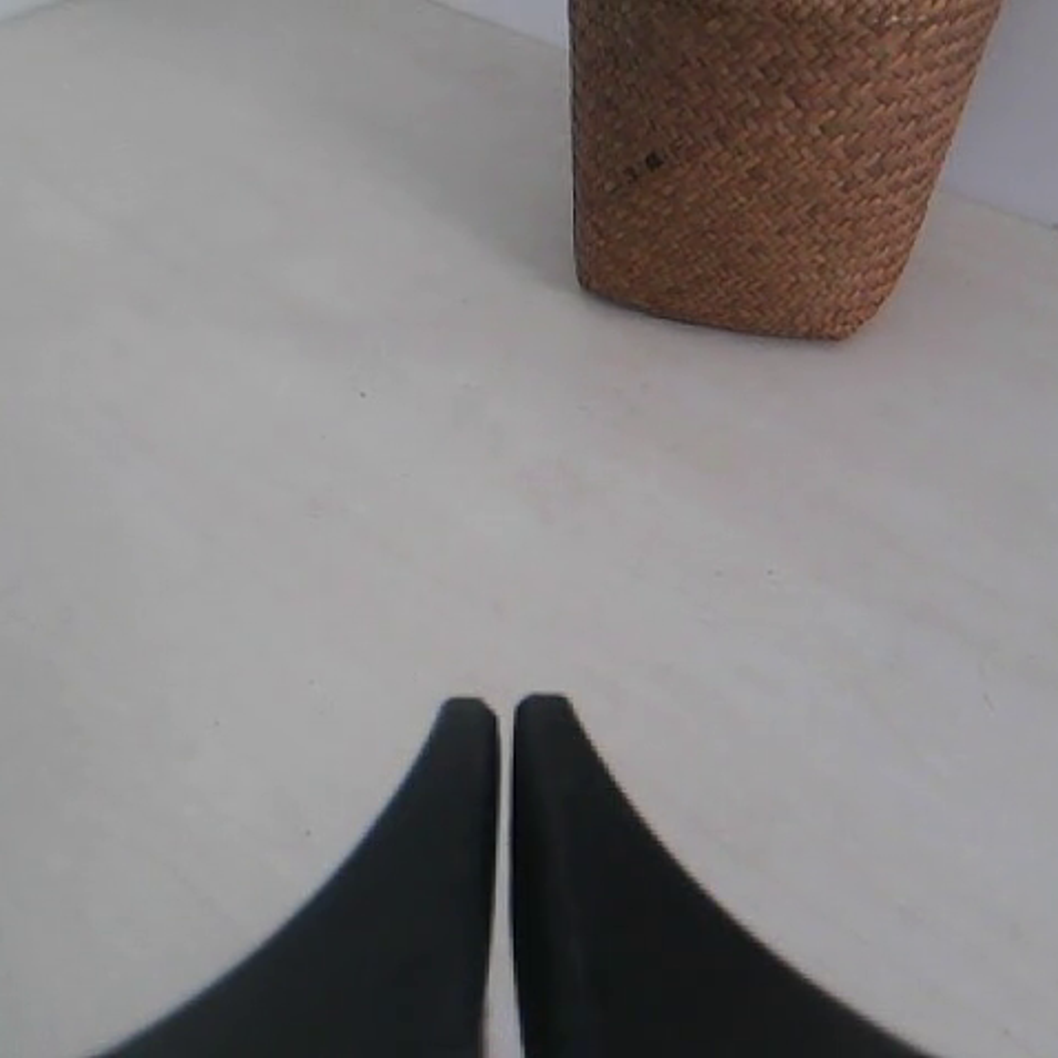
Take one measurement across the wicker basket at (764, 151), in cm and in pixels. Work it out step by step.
Actual size ~ 17.6 cm
Edge pixels: (574, 168), (941, 168)
Size in the image = 941 - 574 = 367 px
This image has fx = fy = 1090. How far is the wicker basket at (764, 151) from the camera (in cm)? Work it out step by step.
Distance from the camera = focal length * actual size / size in the image = 1090 * 17.6 / 367 = 52.3 cm
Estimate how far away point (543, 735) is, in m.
0.106
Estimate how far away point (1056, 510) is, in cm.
48.3
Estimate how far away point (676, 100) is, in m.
0.483
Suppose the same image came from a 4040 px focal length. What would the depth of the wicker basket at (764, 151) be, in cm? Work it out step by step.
Distance from the camera = focal length * actual size / size in the image = 4040 * 17.6 / 367 = 193.7 cm
